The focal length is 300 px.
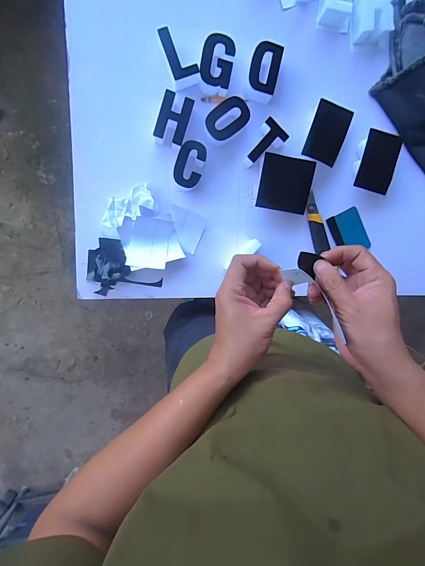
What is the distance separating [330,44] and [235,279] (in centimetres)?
56.6

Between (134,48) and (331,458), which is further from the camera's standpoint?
(134,48)

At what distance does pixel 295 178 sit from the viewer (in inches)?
22.66

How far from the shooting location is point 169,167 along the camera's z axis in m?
0.581

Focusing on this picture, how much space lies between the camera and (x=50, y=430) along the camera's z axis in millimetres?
1373

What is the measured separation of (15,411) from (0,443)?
166 mm

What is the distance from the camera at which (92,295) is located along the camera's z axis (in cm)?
58.8

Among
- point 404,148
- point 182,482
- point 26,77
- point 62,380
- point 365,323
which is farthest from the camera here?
point 62,380

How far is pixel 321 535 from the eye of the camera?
21.1 cm

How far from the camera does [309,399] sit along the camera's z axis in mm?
308

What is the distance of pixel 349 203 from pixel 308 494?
22.56 inches

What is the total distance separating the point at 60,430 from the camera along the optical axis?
1.380 meters

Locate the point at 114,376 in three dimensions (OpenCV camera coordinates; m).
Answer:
(-0.455, 0.432, 1.379)

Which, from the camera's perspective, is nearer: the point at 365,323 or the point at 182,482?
the point at 182,482

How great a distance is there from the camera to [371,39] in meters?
0.567

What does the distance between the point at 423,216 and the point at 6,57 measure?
1586 mm

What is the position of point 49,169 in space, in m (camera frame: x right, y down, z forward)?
(-0.683, -0.475, 1.251)

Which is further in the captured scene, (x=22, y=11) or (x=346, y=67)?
(x=22, y=11)

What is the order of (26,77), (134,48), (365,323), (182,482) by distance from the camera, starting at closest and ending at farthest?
(182,482) < (365,323) < (134,48) < (26,77)

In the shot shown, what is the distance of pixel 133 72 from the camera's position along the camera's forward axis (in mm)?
562

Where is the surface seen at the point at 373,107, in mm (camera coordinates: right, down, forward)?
(324, -354, 601)

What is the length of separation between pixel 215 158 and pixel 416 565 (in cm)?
60.1

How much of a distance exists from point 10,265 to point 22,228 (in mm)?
166
